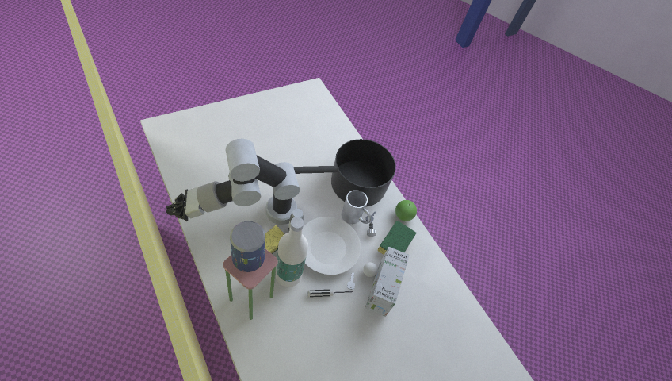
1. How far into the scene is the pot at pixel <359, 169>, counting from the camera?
Approx. 1.46 m.
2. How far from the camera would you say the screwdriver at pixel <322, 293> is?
Approx. 1.17 m.
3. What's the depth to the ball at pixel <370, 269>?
Approx. 1.21 m.
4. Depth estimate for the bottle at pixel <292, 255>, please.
Approx. 1.03 m.
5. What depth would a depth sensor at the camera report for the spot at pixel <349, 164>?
Approx. 1.47 m.
